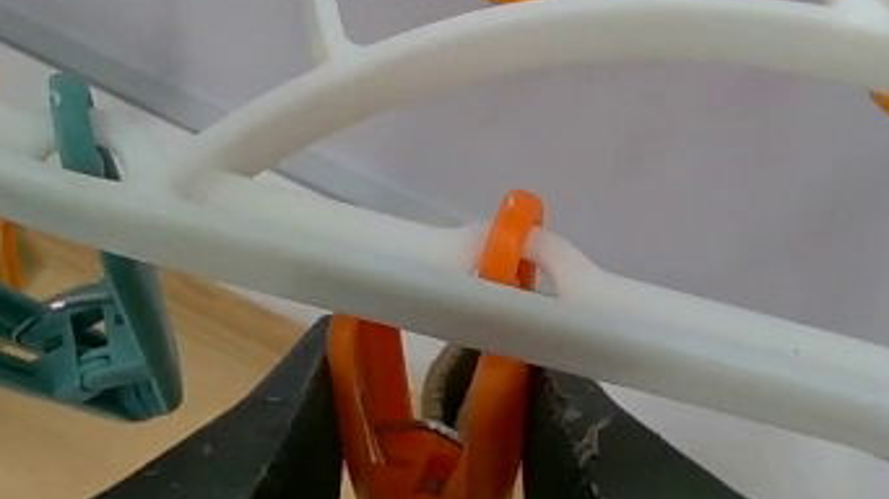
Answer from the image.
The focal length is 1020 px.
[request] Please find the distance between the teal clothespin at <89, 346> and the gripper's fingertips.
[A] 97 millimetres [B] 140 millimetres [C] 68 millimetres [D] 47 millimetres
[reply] [D]
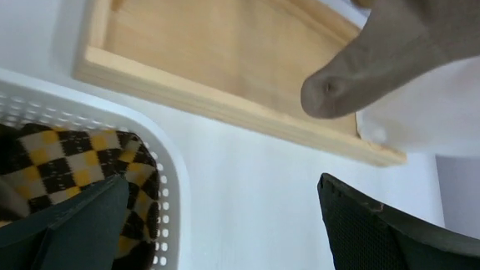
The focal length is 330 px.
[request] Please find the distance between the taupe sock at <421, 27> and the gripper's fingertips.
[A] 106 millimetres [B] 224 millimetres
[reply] [B]
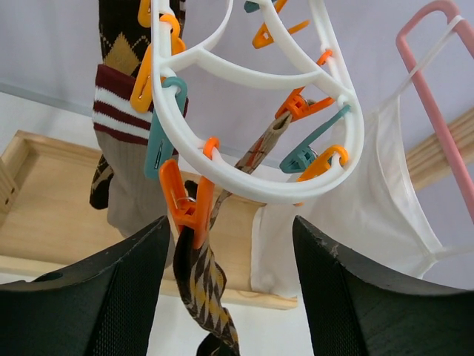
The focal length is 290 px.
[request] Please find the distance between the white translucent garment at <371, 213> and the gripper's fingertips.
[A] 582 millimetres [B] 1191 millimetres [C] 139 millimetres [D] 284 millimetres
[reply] [D]
